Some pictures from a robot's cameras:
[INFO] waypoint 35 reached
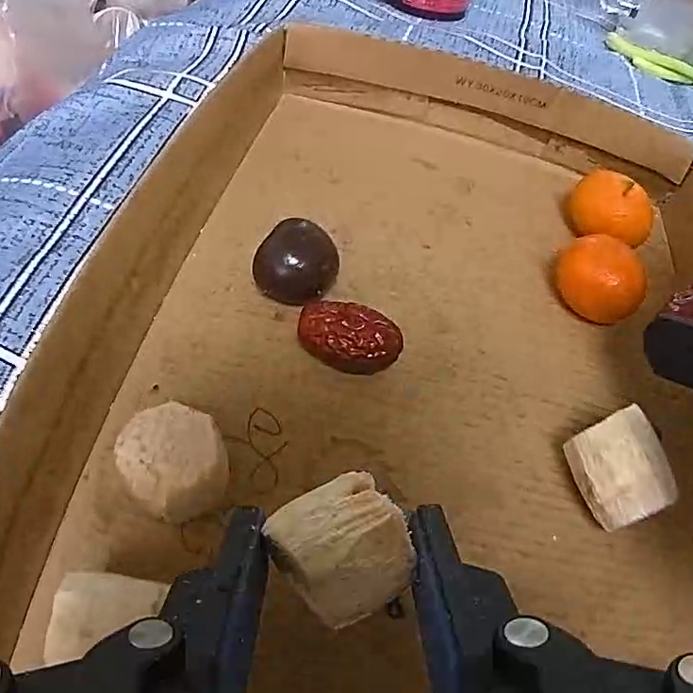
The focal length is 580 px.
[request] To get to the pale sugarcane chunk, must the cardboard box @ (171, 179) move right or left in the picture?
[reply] right
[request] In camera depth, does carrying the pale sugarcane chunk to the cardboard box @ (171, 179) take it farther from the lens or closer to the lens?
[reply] farther
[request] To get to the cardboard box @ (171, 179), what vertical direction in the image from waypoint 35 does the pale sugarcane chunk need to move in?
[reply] up
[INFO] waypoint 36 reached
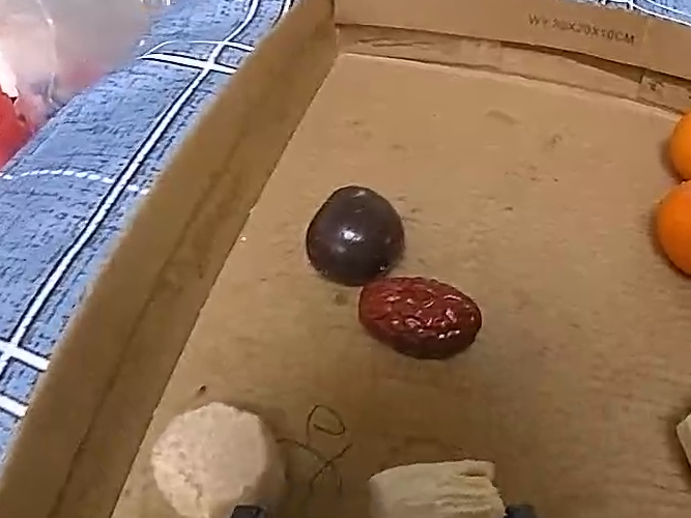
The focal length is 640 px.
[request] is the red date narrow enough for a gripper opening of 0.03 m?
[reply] yes
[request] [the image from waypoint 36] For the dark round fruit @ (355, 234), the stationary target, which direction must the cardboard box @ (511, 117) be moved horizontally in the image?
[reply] left
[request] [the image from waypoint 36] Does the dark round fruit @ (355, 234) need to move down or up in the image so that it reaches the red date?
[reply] down
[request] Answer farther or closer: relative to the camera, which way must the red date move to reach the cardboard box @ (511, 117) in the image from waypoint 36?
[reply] farther
